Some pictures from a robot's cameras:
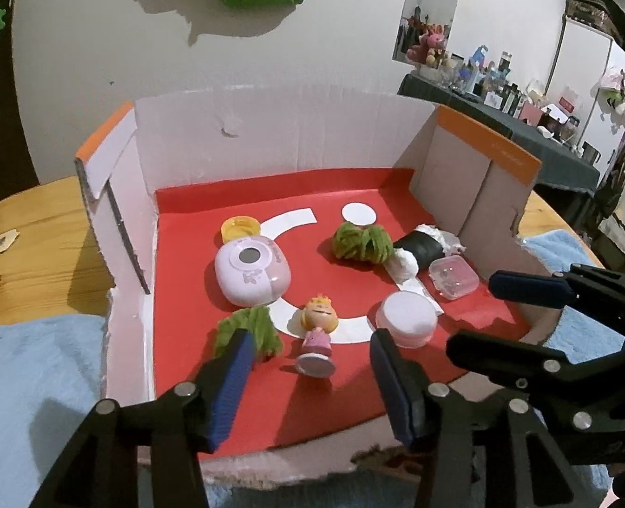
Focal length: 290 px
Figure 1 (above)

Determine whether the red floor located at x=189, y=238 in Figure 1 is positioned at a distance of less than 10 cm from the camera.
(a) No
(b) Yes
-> a
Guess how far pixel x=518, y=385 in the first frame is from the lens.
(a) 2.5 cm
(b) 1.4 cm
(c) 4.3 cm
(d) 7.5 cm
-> d
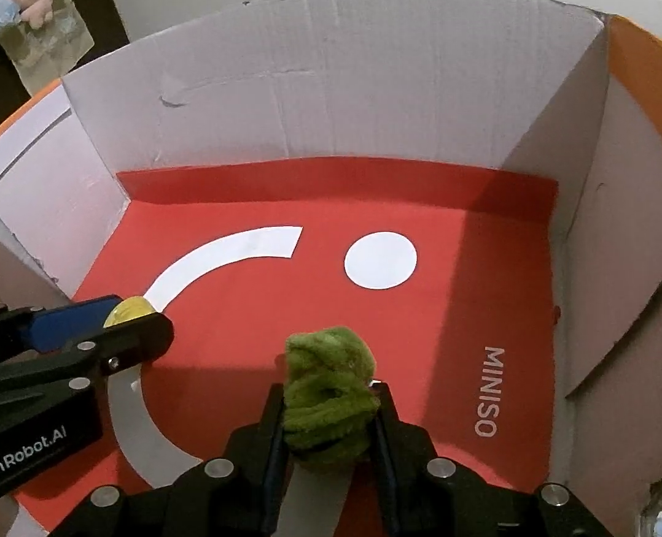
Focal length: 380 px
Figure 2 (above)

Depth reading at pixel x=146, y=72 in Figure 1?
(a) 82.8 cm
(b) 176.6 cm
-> a
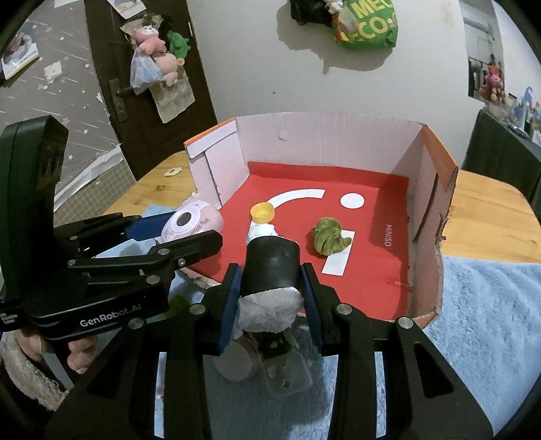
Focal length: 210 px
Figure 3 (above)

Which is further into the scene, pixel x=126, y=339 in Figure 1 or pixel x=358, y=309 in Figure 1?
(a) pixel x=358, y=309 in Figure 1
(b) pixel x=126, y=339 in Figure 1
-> a
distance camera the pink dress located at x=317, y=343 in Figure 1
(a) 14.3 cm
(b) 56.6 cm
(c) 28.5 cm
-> a
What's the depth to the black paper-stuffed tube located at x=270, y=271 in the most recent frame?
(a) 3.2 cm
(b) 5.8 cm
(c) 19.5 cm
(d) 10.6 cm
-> d
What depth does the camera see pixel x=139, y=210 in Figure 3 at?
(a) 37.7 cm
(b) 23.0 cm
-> a
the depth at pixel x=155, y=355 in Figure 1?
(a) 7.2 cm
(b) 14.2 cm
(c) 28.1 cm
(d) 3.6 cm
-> b
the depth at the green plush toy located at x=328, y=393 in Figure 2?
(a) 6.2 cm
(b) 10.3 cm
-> b
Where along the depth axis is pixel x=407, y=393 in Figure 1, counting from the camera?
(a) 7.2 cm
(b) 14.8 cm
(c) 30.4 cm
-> a
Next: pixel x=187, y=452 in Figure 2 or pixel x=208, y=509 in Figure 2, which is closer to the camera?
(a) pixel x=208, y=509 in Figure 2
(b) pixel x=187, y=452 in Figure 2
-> a
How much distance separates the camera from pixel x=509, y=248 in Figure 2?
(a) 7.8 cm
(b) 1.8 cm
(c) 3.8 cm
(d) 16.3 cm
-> d
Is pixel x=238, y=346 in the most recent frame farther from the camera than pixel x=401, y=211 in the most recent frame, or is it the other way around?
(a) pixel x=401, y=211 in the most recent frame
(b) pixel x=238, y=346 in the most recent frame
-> a
